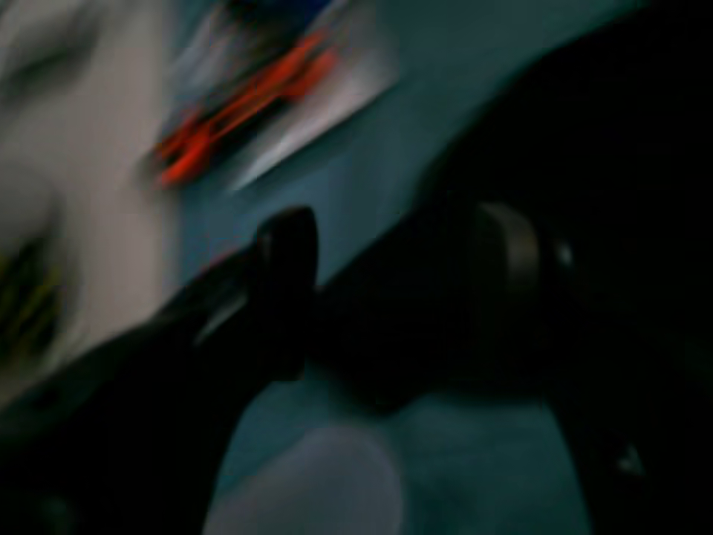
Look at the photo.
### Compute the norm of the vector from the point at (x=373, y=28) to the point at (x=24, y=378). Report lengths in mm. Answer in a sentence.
It's about 402 mm.

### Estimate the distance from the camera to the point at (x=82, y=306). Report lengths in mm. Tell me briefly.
Depth: 362 mm.

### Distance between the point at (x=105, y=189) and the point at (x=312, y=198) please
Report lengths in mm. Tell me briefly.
Looks like 202 mm.

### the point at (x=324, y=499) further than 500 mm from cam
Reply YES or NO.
NO

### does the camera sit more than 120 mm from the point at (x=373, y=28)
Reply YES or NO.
YES

